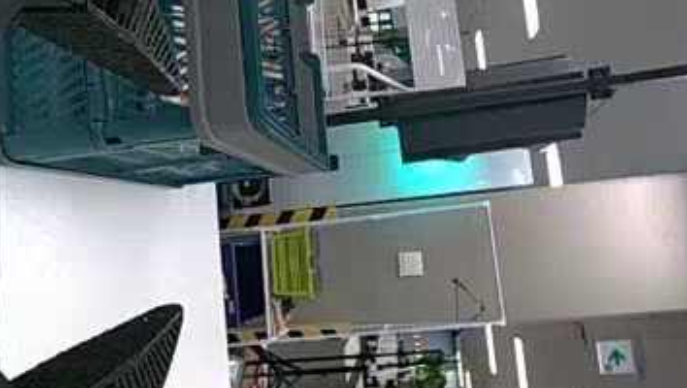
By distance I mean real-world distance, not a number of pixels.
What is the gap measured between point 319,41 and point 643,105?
222.4 centimetres

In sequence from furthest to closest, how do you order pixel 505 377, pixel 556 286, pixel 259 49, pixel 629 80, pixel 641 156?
pixel 505 377
pixel 641 156
pixel 556 286
pixel 629 80
pixel 259 49

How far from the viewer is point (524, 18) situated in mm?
4590

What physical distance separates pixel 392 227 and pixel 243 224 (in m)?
0.845

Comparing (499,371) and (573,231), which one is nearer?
(573,231)

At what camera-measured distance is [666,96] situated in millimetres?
2394

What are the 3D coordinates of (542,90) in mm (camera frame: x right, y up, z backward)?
(723, 378, -1517)

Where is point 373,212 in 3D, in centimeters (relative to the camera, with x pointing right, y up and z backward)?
(16.9, -10.4, -236.7)

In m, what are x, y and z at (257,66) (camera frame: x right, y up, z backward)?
(-0.067, 0.099, -0.331)

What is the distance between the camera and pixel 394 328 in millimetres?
2109

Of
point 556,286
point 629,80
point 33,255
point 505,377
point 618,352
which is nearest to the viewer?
point 33,255

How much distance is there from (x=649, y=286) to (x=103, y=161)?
2472mm

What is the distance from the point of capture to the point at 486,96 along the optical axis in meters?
1.545

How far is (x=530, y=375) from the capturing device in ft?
14.774

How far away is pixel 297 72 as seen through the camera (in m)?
0.630

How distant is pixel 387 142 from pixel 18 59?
2076 millimetres

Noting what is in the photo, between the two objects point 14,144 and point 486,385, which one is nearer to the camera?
point 14,144

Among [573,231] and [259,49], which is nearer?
[259,49]

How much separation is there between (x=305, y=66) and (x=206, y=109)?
12.86 inches

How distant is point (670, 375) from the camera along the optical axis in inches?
97.41

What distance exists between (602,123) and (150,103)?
3.499 metres

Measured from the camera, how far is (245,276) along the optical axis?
6.836ft

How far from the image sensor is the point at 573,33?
11.438ft
